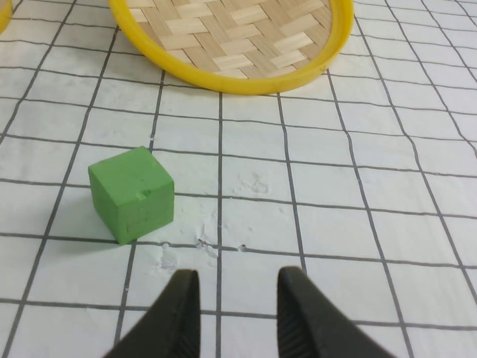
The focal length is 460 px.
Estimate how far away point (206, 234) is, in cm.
26.6
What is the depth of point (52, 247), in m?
0.249
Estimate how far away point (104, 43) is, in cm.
40.4
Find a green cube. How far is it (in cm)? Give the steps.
Location: (131, 181)
Edge pixels: (115, 156), (151, 230)
Apparent size = √((151 − 115)² + (230 − 156)²) = 82 px
Real size ≈ 4.6 cm
Depth = focal length × real size / apparent size = 460 × 4.6 / 82 = 25.8 cm
